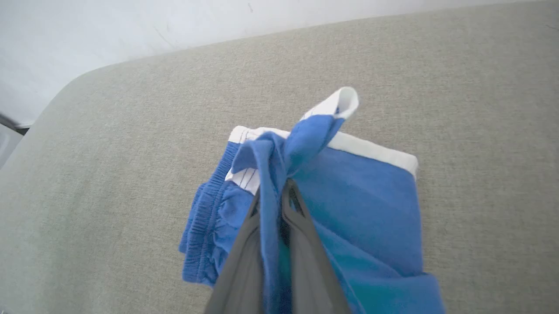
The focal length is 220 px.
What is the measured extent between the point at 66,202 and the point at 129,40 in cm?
52.1

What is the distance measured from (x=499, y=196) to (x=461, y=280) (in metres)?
0.072

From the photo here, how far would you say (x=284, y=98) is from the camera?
0.865 feet

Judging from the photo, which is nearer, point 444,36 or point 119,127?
point 444,36

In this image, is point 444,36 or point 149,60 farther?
point 149,60

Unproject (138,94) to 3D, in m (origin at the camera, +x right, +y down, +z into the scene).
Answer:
(-0.239, -0.105, 0.366)

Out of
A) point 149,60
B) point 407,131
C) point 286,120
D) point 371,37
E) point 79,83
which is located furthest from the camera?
point 79,83

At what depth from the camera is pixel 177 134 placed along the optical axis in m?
0.281

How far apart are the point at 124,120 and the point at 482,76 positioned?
468 mm

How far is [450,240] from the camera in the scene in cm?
15.6

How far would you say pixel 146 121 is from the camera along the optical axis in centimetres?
31.4

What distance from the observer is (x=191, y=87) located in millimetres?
330

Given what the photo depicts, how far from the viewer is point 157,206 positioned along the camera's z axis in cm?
23.7

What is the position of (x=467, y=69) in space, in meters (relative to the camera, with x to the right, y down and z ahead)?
(0.204, -0.093, 0.225)

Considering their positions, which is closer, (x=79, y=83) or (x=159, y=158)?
(x=159, y=158)

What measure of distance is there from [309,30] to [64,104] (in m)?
0.539

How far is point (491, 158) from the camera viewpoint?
173mm

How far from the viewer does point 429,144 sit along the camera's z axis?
19.1cm

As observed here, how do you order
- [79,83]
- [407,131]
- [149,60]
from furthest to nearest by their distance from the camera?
[79,83]
[149,60]
[407,131]

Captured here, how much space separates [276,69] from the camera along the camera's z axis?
300mm

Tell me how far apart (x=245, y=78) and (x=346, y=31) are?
0.163 meters

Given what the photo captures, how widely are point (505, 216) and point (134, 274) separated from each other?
330 millimetres

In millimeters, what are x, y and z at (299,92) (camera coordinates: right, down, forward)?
(27, -77, 263)
